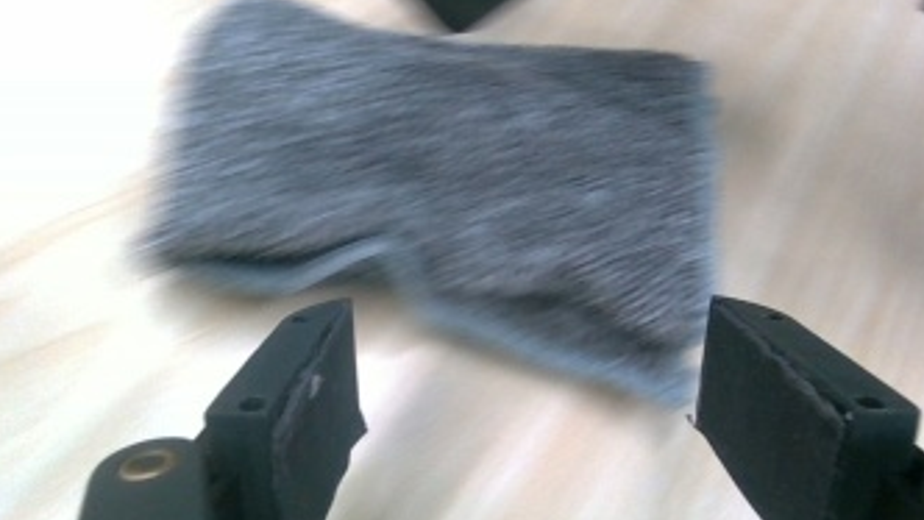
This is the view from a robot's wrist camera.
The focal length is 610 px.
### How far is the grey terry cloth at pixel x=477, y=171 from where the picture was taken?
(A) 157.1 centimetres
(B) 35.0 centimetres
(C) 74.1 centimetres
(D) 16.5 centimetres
(D) 16.5 centimetres

